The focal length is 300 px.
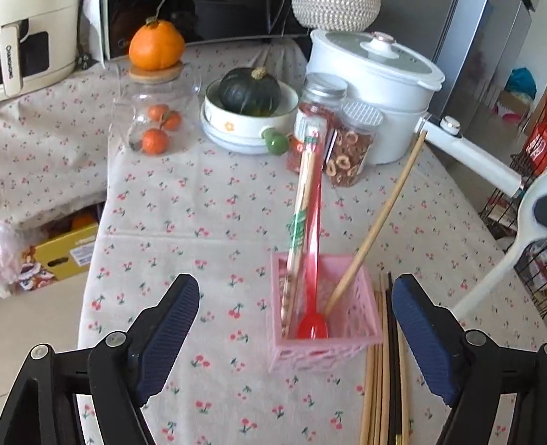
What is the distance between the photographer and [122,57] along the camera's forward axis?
0.398 m

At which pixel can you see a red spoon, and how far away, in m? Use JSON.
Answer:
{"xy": [315, 240], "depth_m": 0.219}

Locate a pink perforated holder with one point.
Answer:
[326, 352]

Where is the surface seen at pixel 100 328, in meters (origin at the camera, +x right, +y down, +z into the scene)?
(-0.178, 0.110, 0.252)

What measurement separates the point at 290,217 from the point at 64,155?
0.453 meters

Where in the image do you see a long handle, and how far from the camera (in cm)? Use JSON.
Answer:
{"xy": [480, 161], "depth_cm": 37.9}

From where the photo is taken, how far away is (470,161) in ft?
1.286

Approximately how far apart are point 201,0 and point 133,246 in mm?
431

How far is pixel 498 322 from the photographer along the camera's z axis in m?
0.299

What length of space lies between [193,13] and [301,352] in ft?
1.777

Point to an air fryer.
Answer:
[27, 18]

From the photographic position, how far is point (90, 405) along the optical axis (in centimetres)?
19.8

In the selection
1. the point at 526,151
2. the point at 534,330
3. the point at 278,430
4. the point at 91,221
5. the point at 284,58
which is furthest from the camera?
the point at 284,58

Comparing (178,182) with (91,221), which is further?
(91,221)

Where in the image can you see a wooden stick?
(377,221)

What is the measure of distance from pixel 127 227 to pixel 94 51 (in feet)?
1.252

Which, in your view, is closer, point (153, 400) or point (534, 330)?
point (153, 400)

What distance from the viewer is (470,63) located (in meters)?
0.512

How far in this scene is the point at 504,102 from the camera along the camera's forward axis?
5.947 feet

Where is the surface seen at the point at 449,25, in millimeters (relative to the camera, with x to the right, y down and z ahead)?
(386, -433, 459)

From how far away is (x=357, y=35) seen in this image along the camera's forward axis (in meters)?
0.444

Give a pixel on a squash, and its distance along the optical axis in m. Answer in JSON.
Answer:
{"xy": [249, 105], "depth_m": 0.411}

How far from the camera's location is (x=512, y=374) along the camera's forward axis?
0.176 feet
